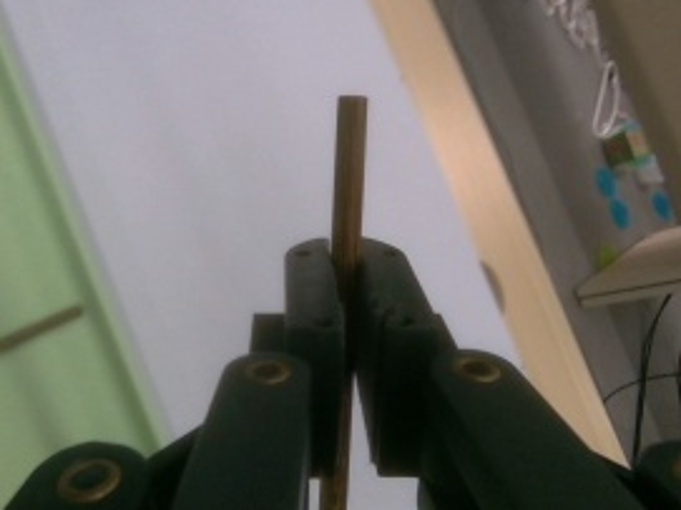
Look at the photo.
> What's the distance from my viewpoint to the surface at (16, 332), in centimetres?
18.0
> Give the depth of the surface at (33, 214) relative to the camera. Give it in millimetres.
193
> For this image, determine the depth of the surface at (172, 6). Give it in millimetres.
256
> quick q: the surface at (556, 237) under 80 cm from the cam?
no
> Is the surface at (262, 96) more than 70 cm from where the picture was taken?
no
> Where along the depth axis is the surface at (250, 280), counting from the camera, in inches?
9.7
